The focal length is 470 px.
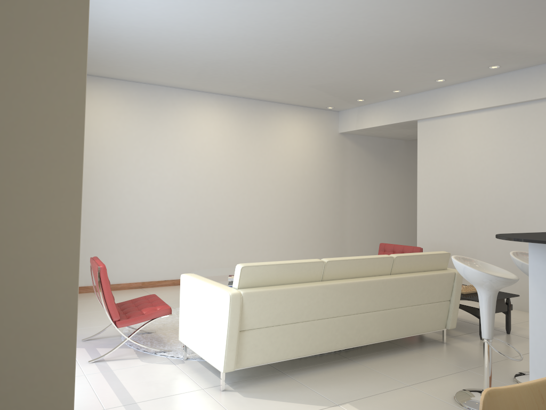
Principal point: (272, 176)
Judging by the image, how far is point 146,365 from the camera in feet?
12.9

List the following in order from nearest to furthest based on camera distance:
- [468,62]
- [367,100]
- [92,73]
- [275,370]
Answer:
[275,370] < [468,62] < [92,73] < [367,100]

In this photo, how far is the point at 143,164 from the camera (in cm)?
736

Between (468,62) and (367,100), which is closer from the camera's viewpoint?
(468,62)

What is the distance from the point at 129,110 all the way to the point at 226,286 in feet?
14.9

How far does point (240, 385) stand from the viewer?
11.7 feet

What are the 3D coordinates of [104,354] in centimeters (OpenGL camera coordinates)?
(-151, -158, -421)

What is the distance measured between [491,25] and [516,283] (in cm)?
349

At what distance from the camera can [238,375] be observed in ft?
12.4

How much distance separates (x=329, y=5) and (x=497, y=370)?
3.51m

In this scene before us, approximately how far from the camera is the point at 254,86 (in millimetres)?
7526

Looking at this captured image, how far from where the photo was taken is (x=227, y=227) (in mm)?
8089

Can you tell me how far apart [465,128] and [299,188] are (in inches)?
124

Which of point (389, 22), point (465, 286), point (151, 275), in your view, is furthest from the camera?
point (151, 275)

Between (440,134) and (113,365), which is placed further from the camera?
(440,134)

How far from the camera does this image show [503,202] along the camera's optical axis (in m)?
6.51

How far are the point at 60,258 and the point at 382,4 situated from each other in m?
3.79

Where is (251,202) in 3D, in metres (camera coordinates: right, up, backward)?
(-0.37, -0.45, -8.35)

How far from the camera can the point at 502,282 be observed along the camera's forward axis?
3.17 m

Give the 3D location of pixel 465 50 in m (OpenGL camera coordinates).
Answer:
(2.26, 1.49, -5.54)

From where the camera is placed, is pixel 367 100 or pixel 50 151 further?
pixel 367 100

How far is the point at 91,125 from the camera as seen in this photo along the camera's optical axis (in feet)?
22.9

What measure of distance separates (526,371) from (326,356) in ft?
5.37
